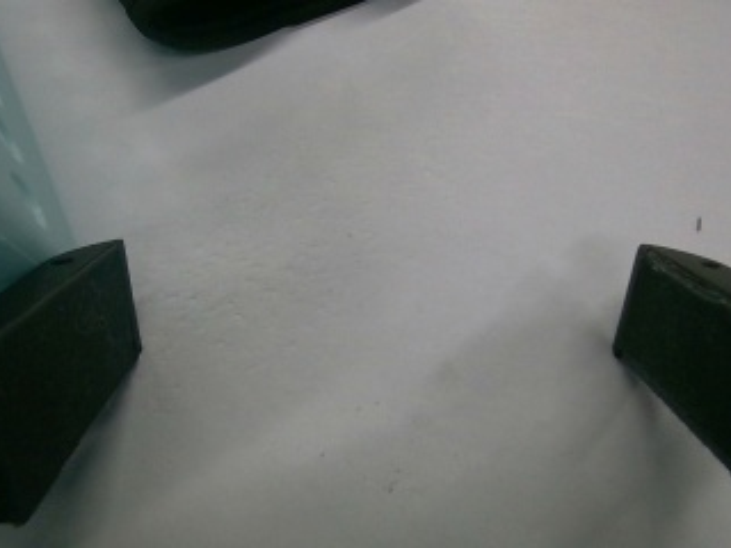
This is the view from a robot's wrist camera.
### How far does the camera sit from the spot at pixel [439, 304]?
It's about 4.0 in away.

### Estimate depth: the spot at pixel [69, 421].
Somewhere near 2.6 in.

### Judging from the image, how far is the spot at pixel [439, 304] from the spot at pixel [355, 316]?
They're about 0.7 in apart.

### How far away does the spot at pixel [90, 446] sit from the point where this was shot?
3.4 in, roughly.

